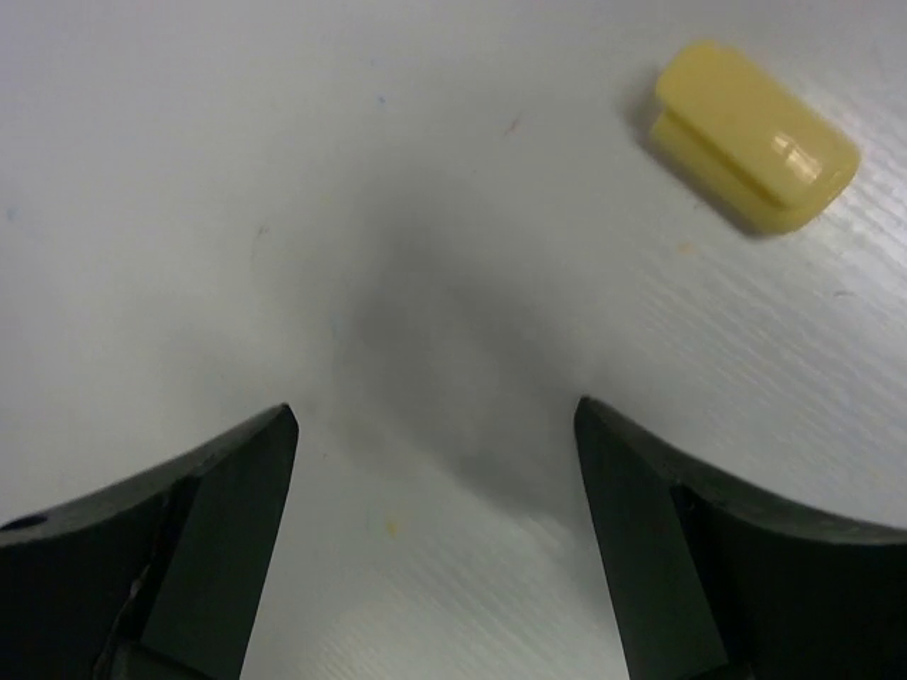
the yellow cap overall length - 4.4 cm
